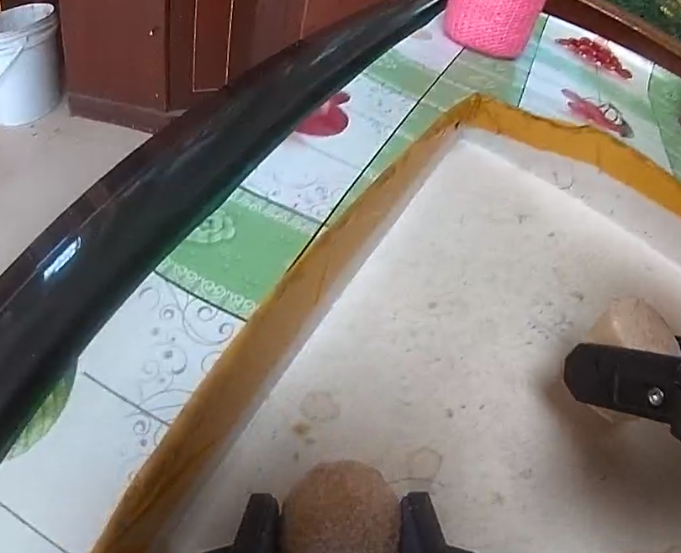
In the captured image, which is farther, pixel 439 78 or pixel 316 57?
pixel 439 78

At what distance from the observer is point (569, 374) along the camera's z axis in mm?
149

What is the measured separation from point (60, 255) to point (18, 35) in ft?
5.257

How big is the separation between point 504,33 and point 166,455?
16.22 inches

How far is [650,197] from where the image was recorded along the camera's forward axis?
0.793ft

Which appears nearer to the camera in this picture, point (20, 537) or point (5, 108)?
point (20, 537)

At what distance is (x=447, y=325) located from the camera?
18.4 cm

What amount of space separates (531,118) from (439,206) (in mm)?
83

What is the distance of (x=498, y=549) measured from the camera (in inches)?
5.16

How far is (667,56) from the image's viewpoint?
3.181ft

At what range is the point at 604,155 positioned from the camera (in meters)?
0.246

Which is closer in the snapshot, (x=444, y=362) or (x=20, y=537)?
(x=20, y=537)

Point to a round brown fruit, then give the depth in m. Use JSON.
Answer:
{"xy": [339, 534], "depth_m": 0.103}

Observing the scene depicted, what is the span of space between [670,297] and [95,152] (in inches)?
60.45

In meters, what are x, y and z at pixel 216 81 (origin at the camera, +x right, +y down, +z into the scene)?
(-0.360, -0.592, 1.439)

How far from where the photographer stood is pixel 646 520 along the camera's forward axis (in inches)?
5.67

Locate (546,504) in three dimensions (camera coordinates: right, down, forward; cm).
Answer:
(6.7, 7.0, 14.4)

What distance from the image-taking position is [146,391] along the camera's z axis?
0.480 feet
